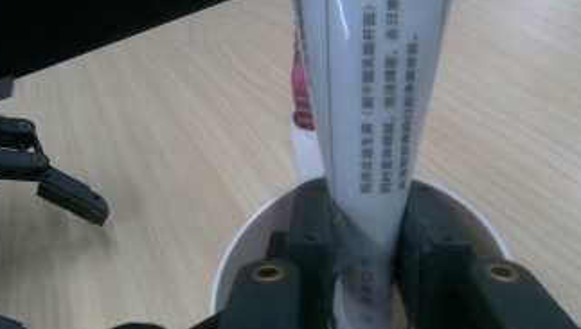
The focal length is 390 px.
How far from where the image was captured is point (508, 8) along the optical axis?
37.2 centimetres

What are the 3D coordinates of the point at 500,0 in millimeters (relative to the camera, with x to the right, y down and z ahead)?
(214, -166, 385)

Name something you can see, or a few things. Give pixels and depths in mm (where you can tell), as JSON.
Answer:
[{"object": "white cup", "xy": [241, 238]}, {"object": "toothpaste tube", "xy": [375, 101], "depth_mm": 68}]

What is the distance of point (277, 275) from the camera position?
0.07 m

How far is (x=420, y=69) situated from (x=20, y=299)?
265 millimetres

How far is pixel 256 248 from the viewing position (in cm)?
9.7

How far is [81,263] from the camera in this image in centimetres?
24.7

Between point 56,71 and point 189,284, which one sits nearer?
point 189,284

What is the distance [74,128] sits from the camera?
0.35 meters

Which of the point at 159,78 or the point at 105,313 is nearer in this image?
the point at 105,313

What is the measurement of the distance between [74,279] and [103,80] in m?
0.23

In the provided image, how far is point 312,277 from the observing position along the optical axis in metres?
0.07

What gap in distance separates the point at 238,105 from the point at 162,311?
179 mm

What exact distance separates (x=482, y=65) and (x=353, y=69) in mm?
297

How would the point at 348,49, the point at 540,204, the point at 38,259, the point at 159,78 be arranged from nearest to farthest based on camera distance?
the point at 348,49 < the point at 540,204 < the point at 38,259 < the point at 159,78

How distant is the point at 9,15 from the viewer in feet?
1.64

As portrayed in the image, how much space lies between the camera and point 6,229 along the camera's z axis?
0.28m

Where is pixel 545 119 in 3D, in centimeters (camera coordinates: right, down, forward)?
(17.8, -3.2, 25.8)
